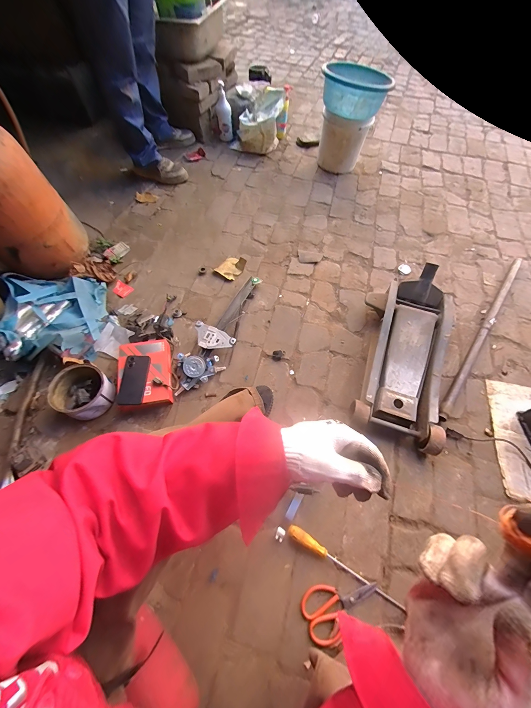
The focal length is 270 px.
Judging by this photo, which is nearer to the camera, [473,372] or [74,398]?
[74,398]

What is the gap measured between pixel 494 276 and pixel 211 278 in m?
1.181

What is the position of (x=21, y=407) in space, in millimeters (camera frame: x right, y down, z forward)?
(-730, 161, 820)

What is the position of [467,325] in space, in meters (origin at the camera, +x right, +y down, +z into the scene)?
(0.762, -0.106, 1.037)

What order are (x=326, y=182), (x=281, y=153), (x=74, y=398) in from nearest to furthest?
(x=74, y=398) < (x=326, y=182) < (x=281, y=153)

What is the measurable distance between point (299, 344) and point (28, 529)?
2.804 ft

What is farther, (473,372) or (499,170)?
(499,170)

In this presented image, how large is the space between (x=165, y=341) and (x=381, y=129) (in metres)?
1.998

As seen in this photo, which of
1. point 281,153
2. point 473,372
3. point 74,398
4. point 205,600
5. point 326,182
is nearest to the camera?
point 205,600

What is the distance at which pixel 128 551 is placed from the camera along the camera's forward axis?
27.2cm

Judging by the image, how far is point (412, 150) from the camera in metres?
1.641

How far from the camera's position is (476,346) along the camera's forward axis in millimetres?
983

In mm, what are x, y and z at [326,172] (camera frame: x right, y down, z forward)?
(334, -1001, 1512)

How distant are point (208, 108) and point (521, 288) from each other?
1.871 meters

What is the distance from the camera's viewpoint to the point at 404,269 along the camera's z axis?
3.869ft

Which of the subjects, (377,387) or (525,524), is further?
(377,387)

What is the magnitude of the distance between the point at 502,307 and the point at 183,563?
138.7 cm

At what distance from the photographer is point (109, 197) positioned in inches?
51.35

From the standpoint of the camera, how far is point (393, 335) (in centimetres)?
89.7

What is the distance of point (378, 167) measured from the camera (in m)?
1.556

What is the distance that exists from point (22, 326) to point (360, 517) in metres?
1.162

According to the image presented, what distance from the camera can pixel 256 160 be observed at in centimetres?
157.9

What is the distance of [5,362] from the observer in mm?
826
